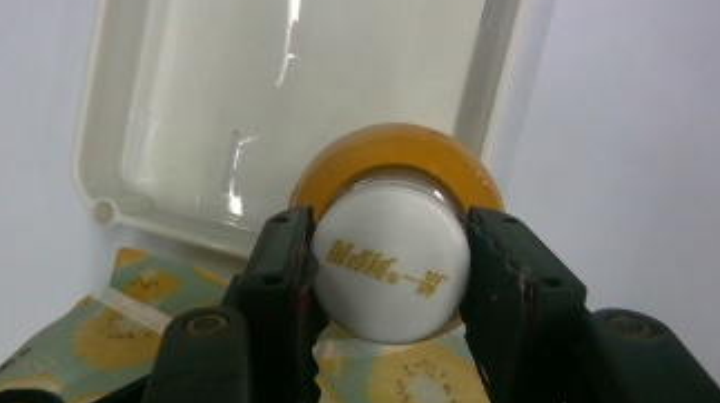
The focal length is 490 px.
What distance is the white bottle cap seen at [388, 239] from the camera at?
~92 millimeters
Planning a pinch grasp on the white bottle cap seen at [388, 239]: how wide is it?
~29 millimeters
In the actual world, the white tray seen at [261, 59] is how far from the white bottle cap seen at [388, 239]?
~207 millimeters
What is the depth value of the white tray seen at [261, 59]?
~266 millimeters
